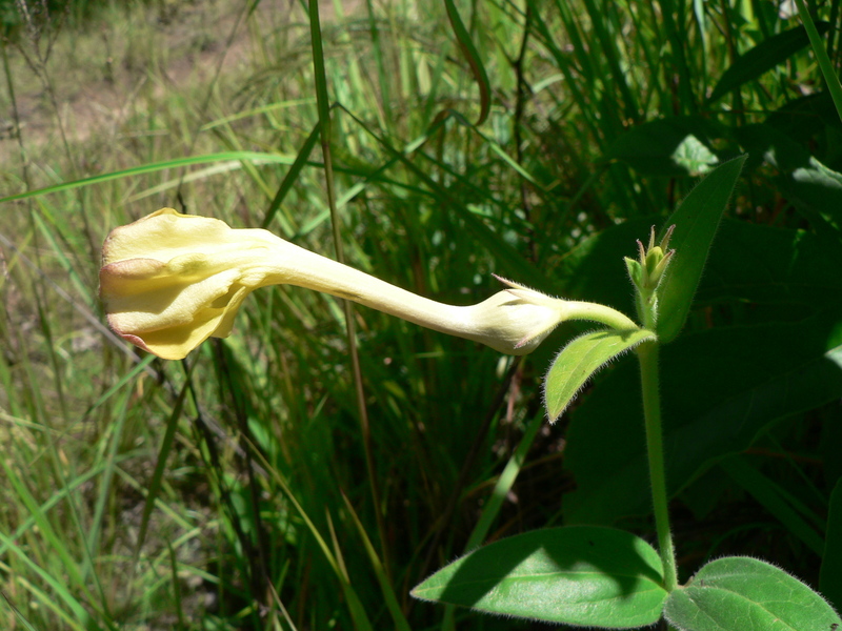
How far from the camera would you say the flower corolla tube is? about 13.0 cm
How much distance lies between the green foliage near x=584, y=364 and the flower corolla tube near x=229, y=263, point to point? about 5.0 cm
